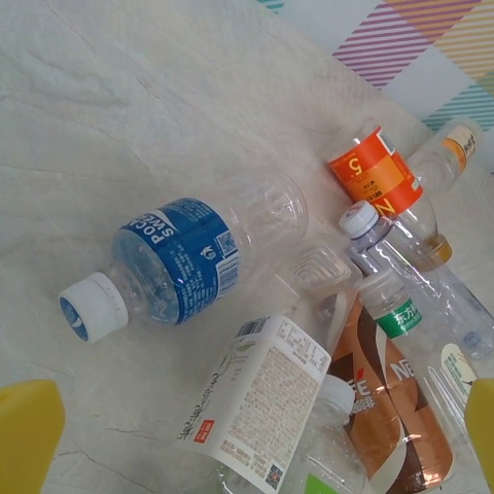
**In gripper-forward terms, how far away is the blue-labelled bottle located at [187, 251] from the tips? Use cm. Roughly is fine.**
That'd be 12 centimeters.

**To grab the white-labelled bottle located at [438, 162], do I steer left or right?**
Right, I think.

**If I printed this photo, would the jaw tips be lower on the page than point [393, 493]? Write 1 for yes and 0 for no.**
0.

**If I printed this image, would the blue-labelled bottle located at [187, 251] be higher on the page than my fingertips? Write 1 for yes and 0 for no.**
1.

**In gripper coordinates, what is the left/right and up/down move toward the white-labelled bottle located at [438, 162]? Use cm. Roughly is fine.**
It's 20 centimeters right and 4 centimeters down in the gripper's frame.

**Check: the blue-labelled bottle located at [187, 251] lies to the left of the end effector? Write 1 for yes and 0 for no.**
1

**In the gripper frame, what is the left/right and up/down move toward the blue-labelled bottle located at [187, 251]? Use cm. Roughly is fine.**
To center the blue-labelled bottle located at [187, 251] on the tool axis, the gripper moves 4 centimeters left and 2 centimeters down.

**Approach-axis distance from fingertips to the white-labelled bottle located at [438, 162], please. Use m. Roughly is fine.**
Roughly 0.37 meters ahead of the tips.

